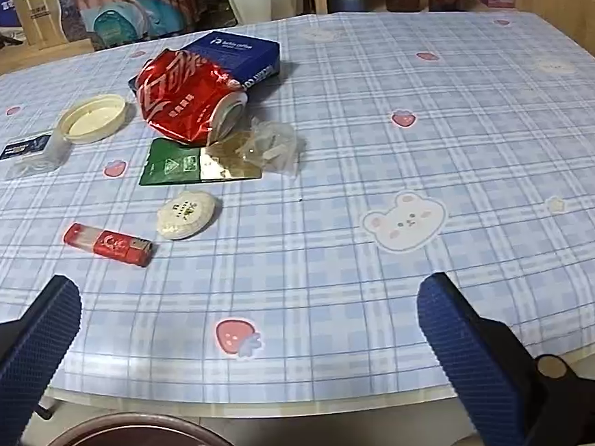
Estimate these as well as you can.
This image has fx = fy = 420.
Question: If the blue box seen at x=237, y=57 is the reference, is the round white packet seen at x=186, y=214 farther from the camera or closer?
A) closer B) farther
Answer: A)

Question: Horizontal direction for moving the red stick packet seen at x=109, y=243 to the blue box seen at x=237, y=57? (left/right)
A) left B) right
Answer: B)

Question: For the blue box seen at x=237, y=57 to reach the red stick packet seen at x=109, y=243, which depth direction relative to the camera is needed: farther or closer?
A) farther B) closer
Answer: B)

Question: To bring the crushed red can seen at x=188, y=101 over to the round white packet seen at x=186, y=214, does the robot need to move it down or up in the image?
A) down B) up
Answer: A)

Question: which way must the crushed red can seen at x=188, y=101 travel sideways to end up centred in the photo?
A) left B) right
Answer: B)

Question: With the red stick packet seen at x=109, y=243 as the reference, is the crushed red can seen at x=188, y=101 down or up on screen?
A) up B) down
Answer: A)

